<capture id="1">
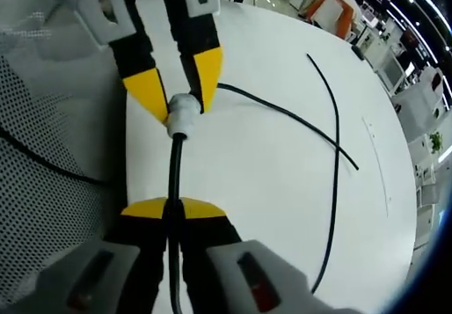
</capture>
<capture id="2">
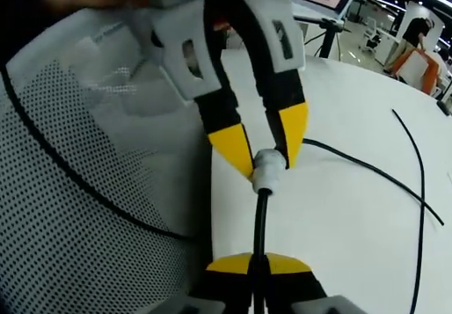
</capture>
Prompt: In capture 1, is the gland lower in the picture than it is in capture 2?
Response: no

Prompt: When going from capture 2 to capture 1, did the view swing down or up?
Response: down

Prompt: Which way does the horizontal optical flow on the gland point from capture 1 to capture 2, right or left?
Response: right

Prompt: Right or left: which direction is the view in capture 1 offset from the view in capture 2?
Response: right

